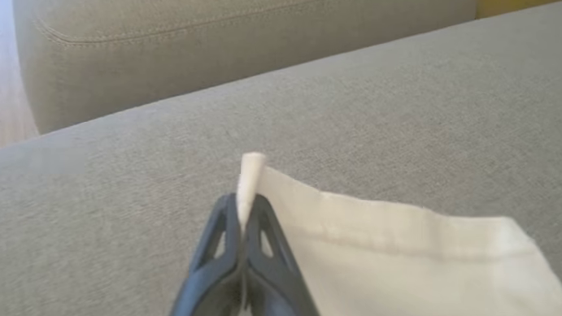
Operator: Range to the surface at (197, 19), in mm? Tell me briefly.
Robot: Maybe 391 millimeters.
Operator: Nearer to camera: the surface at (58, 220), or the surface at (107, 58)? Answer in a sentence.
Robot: The closer one is the surface at (58, 220).
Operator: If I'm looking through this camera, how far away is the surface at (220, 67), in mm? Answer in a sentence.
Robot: The depth is 409 millimeters.
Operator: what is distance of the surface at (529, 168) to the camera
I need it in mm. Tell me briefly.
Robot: 231 millimeters.
